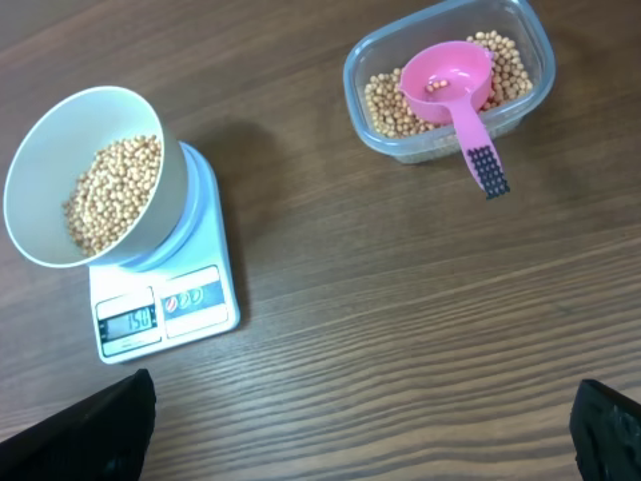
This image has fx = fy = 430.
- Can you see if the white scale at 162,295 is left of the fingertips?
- Yes.
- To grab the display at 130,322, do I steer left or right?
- Left.
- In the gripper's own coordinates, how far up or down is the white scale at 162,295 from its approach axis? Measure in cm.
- 15.0 cm down.
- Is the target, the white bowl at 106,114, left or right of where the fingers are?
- Left.
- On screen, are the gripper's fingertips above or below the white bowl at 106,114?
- Below.
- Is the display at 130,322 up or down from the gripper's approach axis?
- Down.
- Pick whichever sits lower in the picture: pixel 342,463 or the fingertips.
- Pixel 342,463.
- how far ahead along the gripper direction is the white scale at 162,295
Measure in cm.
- ~28.2 cm.
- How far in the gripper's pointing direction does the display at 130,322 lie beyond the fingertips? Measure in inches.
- ~10.8 in.
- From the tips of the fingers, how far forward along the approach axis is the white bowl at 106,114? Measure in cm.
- ~35.5 cm.
